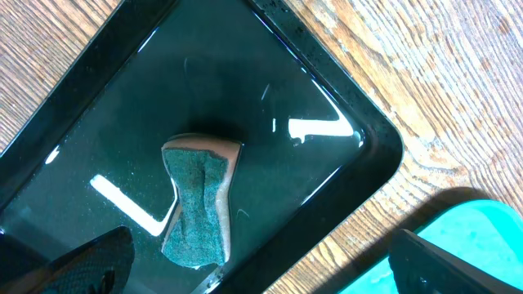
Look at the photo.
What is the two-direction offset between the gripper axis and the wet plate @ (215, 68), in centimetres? 3.2 cm to the left and 4.1 cm up
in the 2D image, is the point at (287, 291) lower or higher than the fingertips lower
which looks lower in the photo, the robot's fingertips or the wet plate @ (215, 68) the robot's fingertips
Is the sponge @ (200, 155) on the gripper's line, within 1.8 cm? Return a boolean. false
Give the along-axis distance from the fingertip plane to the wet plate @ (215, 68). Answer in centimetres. 11.9 cm
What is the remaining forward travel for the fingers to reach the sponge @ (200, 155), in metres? 0.080 m
